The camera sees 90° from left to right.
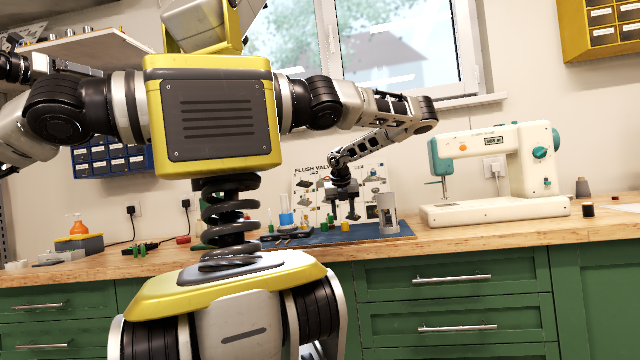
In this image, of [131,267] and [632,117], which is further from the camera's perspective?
[632,117]

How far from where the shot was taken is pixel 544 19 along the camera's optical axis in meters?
1.361

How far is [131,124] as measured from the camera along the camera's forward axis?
1.668ft

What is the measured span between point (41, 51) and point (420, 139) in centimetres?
168.3

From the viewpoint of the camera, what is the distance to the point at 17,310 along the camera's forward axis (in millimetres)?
1139

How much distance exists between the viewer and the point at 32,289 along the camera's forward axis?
1.119 m

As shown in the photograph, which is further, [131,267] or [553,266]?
[131,267]

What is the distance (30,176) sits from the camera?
1774 millimetres

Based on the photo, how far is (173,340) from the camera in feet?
1.444

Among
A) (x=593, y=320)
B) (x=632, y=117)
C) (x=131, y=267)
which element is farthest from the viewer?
(x=632, y=117)

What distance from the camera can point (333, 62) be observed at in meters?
1.566

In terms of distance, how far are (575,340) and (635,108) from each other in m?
1.048

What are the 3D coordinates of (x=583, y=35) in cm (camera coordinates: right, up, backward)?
(99.3, 54.5, -121.3)

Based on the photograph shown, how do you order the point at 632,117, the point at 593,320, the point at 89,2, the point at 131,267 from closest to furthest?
the point at 593,320
the point at 131,267
the point at 632,117
the point at 89,2

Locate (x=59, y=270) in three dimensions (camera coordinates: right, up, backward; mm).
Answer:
(-866, -301, -1070)

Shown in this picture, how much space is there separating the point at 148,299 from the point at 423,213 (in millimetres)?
874

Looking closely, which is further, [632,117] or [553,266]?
[632,117]

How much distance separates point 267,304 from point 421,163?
1.156 m

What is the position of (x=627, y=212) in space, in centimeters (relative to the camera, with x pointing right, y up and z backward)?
(87.6, -9.3, -91.7)

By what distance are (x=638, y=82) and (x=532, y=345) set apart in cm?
119.6

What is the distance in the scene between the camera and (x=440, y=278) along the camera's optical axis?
86.5cm

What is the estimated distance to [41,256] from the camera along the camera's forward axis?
1.247 meters

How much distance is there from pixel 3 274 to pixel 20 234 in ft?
2.868
